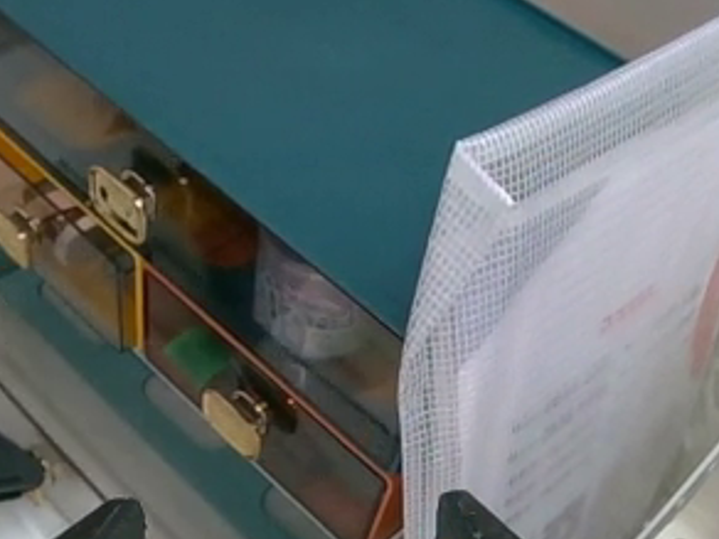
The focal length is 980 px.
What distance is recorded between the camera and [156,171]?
419 mm

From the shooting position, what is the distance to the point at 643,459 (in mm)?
487

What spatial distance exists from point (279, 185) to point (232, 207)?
21mm

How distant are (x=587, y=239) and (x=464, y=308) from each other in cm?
6.4

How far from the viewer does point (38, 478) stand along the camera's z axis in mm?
476

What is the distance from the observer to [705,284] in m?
0.446

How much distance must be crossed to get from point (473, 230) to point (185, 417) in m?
0.338

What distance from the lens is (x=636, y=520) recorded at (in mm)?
521

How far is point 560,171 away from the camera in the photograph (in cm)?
32.1

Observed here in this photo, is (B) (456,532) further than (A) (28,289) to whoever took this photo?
No

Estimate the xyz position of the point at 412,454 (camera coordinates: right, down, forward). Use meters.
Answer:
(0.018, 0.064, 0.335)

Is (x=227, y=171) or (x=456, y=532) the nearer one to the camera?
(x=456, y=532)

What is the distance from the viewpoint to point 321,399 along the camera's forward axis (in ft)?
1.325

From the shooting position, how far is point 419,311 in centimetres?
31.0

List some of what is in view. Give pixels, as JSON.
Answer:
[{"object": "mesh pouch", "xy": [616, 286]}]

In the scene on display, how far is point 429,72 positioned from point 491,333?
0.185m

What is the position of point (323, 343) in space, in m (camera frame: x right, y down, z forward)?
(-0.014, 0.030, 0.386)

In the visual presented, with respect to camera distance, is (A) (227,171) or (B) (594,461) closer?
(A) (227,171)
